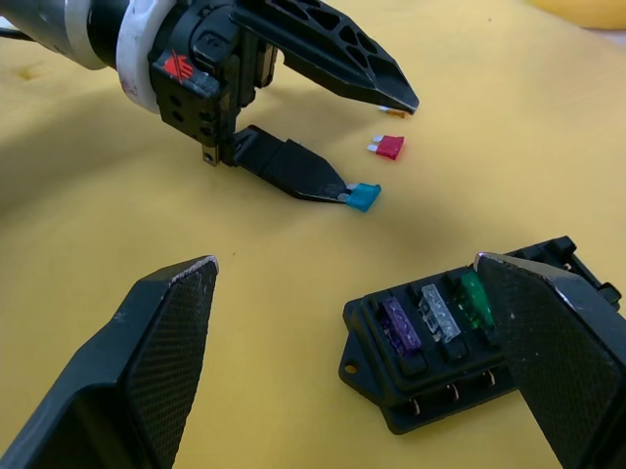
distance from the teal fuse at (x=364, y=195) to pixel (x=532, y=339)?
They're about 14.0 centimeters apart.
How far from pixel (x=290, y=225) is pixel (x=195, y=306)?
About 12.1 centimeters.
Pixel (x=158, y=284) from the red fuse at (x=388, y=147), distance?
That's roughly 19.3 centimeters.
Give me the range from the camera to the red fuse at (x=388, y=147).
It's about 24.0 centimeters away.
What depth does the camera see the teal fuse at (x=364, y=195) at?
The teal fuse at (x=364, y=195) sits about 21.2 centimeters away.
